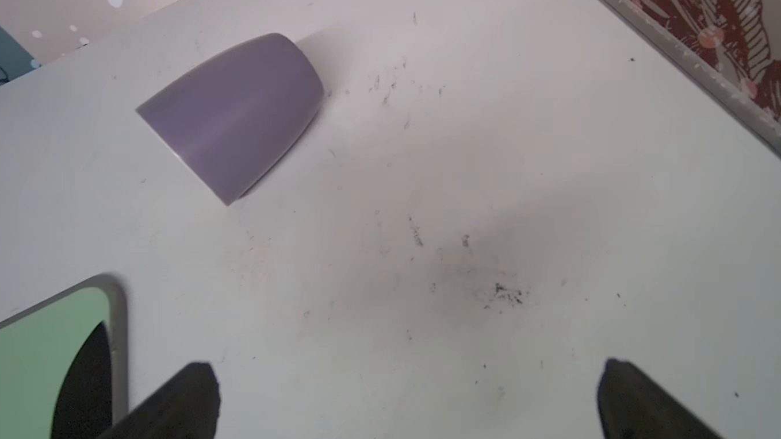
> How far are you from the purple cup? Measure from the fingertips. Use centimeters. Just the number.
21.1
